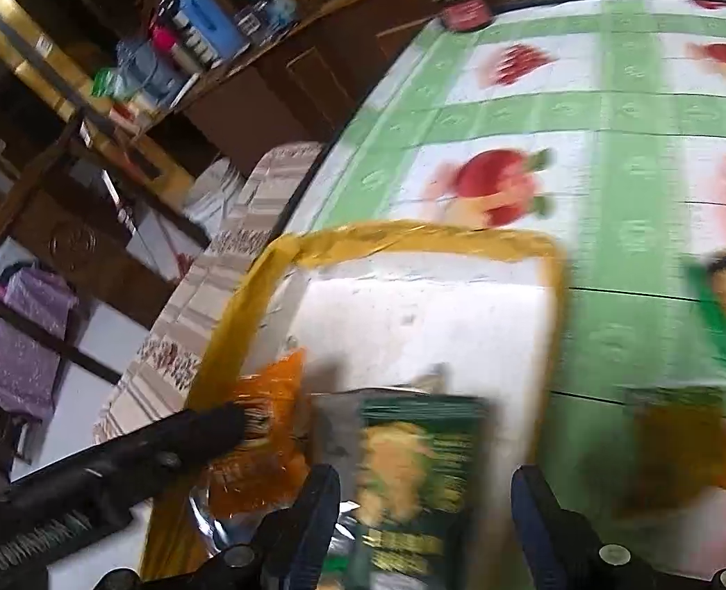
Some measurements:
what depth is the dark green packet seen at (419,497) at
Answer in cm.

14.8

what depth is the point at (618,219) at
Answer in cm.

20.4

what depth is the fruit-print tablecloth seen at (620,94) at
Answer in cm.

25.9

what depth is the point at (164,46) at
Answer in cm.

133.7

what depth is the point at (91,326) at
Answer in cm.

281.9

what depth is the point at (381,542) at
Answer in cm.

14.5

